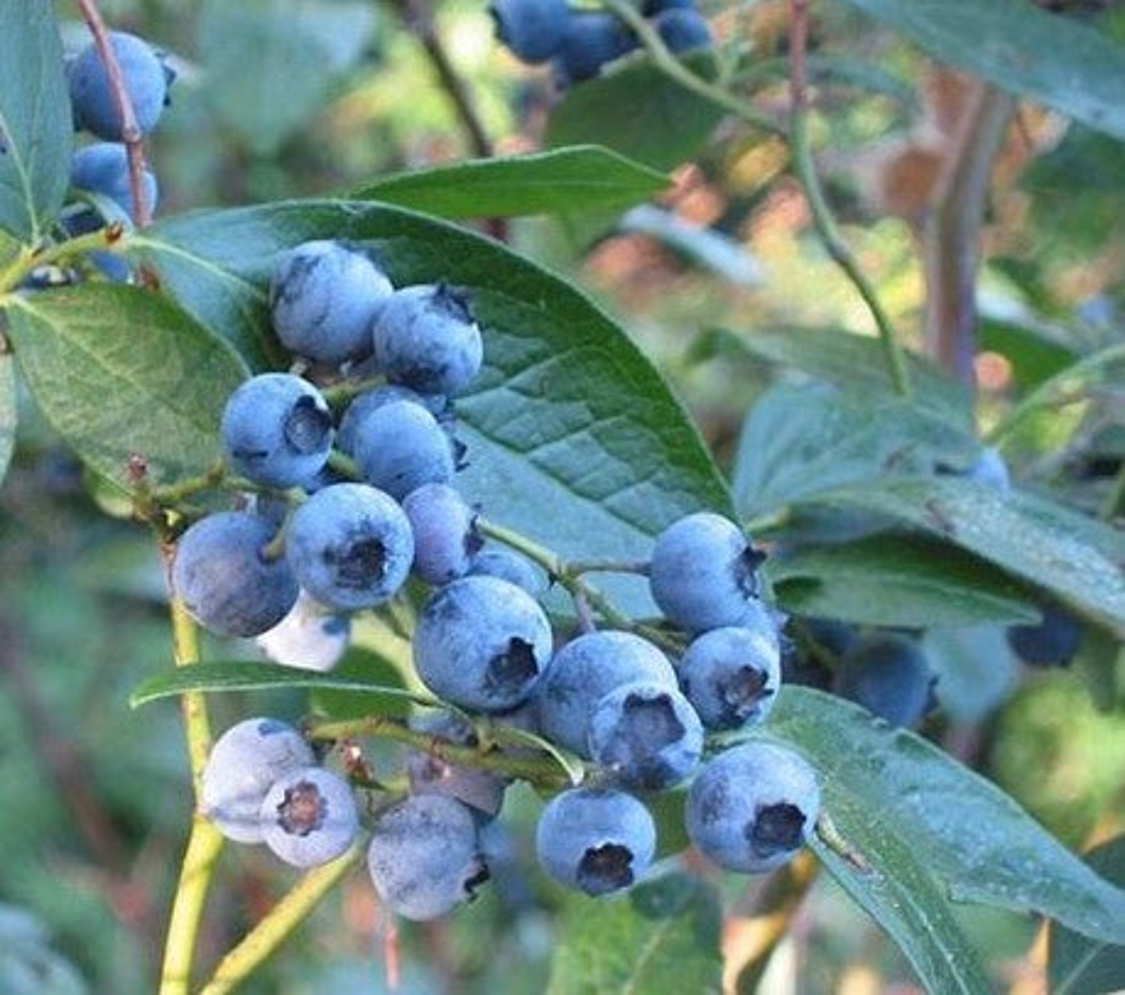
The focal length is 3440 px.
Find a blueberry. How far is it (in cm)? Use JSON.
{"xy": [481, 643], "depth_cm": 34.9}
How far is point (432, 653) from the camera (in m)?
0.353
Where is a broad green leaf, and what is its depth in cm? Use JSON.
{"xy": [530, 388], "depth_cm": 40.1}
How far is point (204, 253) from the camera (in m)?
0.386
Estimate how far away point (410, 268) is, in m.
0.391
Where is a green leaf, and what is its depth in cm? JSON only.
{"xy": [270, 680], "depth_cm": 35.3}
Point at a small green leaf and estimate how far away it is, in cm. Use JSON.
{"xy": [523, 185], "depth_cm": 41.8}
